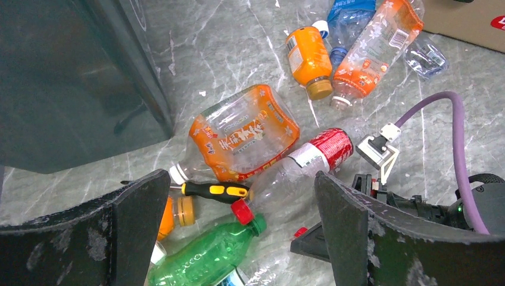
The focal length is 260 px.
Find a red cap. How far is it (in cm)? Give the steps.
Location: (244, 214)
Opposite edges: (235, 202), (249, 221)
Span in the image = sqrt((249 - 235)^2 + (221 - 202)^2) = 24 px
True span ≈ 3.1 cm
Depth = focal length * true span / span in the image = 260 * 3.1 / 24 = 33.6 cm
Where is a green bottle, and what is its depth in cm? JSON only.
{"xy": [199, 266], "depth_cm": 30.7}
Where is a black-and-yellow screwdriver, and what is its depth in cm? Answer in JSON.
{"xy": [225, 193], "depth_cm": 36.2}
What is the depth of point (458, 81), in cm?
46.8
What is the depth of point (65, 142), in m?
0.317
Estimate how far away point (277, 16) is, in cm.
51.3
